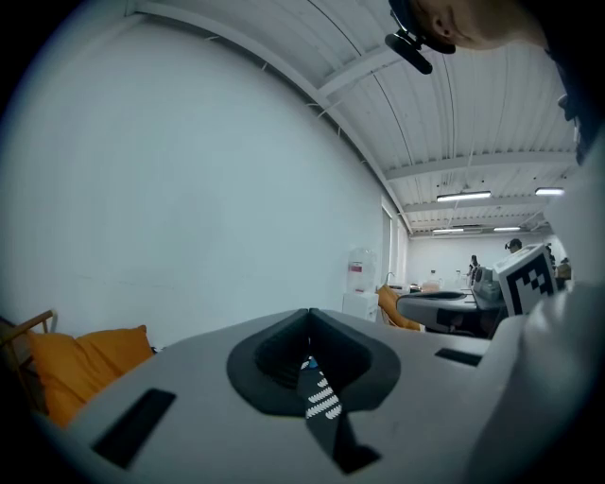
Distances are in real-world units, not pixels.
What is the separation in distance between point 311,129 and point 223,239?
1153 millimetres

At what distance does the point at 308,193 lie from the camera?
99.1 centimetres

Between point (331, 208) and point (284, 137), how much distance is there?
653 millimetres

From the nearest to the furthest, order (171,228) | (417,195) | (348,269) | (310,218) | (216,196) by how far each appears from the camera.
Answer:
(171,228) < (216,196) < (310,218) < (348,269) < (417,195)

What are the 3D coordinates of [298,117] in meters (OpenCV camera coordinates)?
(-0.043, -0.996, 0.950)

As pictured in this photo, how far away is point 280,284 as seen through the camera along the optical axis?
782 mm

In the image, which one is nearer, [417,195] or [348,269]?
[348,269]

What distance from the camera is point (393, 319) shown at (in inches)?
45.25

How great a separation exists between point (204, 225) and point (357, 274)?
4.153ft

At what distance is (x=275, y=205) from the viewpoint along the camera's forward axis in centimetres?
79.2

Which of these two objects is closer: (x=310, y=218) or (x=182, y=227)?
(x=182, y=227)

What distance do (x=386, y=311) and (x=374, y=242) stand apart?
93.3cm

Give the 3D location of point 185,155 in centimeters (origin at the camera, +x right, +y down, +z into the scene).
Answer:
(-50.6, -36.6, 45.8)

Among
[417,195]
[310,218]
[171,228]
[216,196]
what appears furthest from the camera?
[417,195]

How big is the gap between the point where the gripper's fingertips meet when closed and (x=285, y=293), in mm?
745

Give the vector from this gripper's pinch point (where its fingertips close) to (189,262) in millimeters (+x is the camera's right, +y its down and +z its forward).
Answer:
(-460, 34, 368)

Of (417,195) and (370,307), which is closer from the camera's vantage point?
(370,307)

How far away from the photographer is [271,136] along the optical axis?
0.78m

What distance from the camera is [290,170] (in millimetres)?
883

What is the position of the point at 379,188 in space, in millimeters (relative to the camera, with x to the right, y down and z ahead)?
(1289, -882, 2186)

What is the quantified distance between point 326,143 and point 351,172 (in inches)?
18.06

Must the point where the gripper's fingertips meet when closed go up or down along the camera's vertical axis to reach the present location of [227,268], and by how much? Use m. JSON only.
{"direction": "down", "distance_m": 0.074}

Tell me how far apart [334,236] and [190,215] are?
999 mm

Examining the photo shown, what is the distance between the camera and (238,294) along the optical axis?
2.005 ft

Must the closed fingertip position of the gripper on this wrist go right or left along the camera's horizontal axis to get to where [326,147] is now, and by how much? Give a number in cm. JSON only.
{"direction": "right", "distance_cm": 20.7}

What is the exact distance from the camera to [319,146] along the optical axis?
1121 mm

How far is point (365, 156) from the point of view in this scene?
1.59 metres
